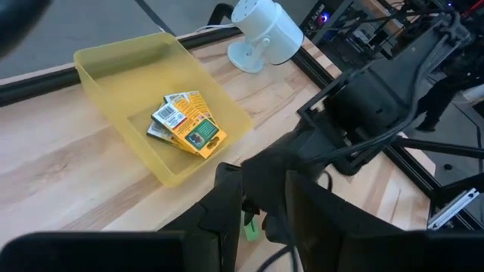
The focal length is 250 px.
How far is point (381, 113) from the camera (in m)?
0.22
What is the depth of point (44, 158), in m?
0.34
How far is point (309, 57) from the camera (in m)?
0.79
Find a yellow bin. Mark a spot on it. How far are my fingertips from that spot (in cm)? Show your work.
Where the fingertips would meet: pixel (266, 181), depth ≈ 11.0 cm
Yellow bin: pixel (134, 70), depth ≈ 47.3 cm
Forward = object depth - fingertip depth = 47.3 - 11.0 = 36.3 cm
Right of the fingertips ≈ -22.1 cm
Down from the fingertips ≈ -15.1 cm
Total distance = √(forward² + right² + down²) = √(36.3² + (-22.1)² + (-15.1)²) = 45.1 cm
